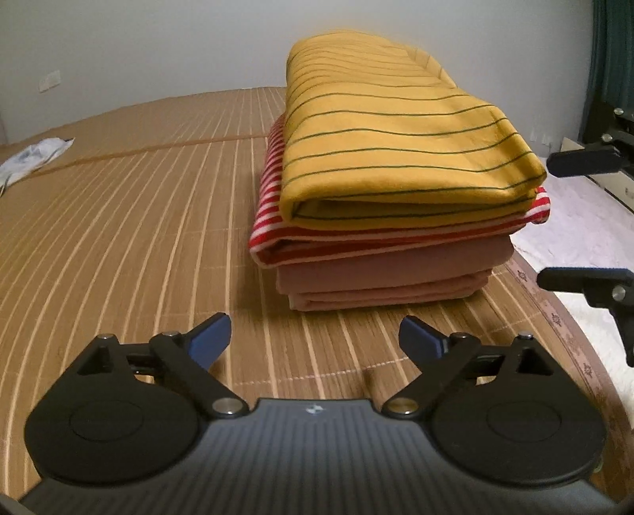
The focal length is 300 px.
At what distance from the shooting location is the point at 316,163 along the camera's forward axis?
158 millimetres

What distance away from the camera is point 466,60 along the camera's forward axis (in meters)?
1.352

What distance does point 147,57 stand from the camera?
41.89 inches

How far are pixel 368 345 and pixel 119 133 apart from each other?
899mm

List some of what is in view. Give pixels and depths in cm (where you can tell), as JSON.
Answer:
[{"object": "white sheet", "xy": [587, 238]}, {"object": "bamboo mat", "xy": [139, 238], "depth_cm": 30.2}, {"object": "yellow striped shirt", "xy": [396, 131], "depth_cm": 17.4}]

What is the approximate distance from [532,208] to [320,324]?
0.610 feet

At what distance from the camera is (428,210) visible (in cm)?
17.0

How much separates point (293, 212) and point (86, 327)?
0.215m

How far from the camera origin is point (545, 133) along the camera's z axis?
5.615ft

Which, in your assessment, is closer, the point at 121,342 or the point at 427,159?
the point at 427,159

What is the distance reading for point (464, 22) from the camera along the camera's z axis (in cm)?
118.9

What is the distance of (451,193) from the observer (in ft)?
0.517

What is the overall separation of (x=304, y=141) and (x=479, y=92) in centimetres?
193.6

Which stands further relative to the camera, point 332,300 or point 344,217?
point 332,300

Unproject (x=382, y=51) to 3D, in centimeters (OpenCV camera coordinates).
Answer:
(6.8, -20.8, 25.2)

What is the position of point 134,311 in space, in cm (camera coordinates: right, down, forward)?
(-15.9, 5.1, 22.1)

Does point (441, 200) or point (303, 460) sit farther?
point (441, 200)

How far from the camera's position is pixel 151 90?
118.1 cm
